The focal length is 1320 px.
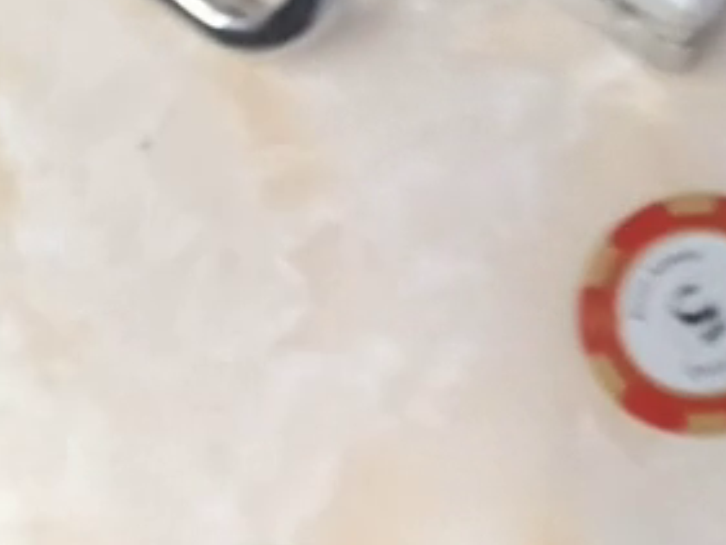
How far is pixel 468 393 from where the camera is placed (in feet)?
0.709

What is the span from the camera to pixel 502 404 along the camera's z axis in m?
0.215

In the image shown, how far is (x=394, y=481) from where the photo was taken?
0.706ft

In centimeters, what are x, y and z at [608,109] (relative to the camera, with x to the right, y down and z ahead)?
(4.2, -2.8, 22.1)

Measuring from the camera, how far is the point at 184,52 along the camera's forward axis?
0.762ft

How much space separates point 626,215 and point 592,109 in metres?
0.020

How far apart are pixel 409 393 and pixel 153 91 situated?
0.231ft

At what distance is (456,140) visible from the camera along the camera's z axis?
223 mm

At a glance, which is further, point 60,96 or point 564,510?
point 60,96

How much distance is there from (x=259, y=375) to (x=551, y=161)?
0.061 metres

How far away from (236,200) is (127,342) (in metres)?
0.031

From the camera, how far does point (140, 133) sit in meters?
0.231

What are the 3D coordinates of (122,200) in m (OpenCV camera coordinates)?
(-0.042, -0.013, 0.229)

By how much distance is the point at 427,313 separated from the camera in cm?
21.9

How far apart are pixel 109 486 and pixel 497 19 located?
10.4 centimetres

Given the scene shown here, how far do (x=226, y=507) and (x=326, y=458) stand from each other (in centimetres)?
1.9

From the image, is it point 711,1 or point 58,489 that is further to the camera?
point 58,489

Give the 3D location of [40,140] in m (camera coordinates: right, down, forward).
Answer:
(-0.058, -0.024, 0.233)

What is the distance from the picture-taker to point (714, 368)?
20.9cm

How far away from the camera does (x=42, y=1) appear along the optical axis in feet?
0.780

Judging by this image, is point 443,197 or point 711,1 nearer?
point 711,1
